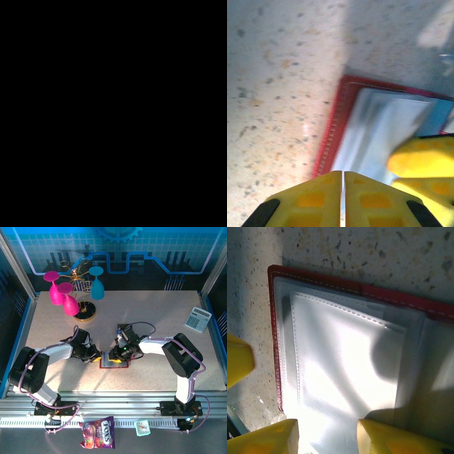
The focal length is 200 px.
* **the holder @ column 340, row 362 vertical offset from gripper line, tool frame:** up 0.031 metres
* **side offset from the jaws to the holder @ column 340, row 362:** right 0.005 metres
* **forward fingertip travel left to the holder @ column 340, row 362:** 0.008 metres
